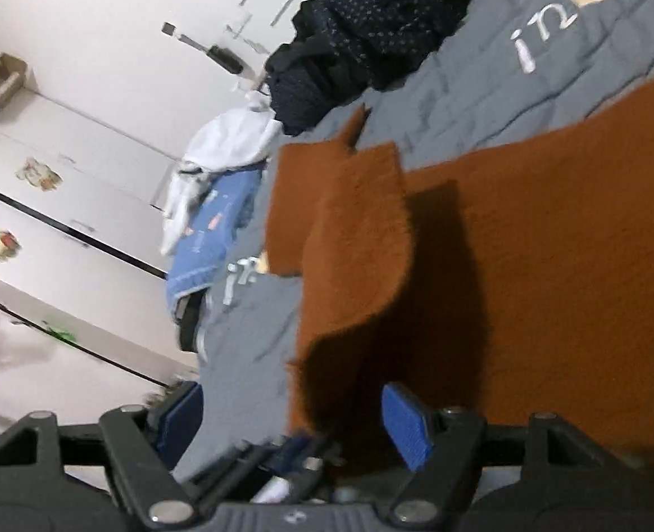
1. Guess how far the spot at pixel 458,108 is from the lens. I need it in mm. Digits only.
364
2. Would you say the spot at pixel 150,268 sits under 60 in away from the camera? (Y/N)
N
